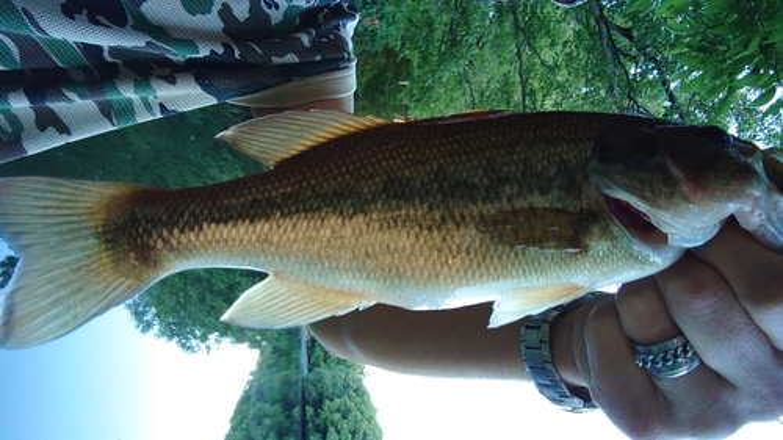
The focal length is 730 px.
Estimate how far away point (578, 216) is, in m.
0.411
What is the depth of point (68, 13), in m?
0.432
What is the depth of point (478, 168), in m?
0.430
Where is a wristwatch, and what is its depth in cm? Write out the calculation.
Position in the image: (544, 359)
Endpoints: (541, 313), (562, 407)
Size in pixels = sqrt((562 - 541)^2 + (407 - 313)^2) = 96 px
True size: about 6.2 cm
Distance = focal length * true size / size in pixels = 730 * 6.2 / 96 = 47.1 cm
